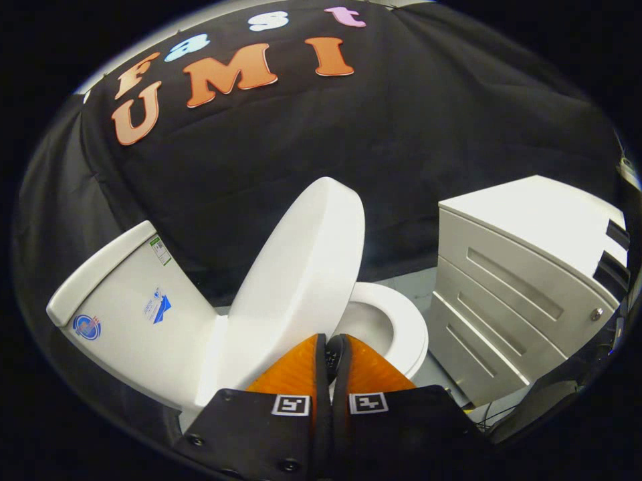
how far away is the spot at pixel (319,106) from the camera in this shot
Approx. 77.1 centimetres
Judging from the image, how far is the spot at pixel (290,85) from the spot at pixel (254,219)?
Approx. 76.0 centimetres
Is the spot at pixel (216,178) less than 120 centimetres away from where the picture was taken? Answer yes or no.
Yes
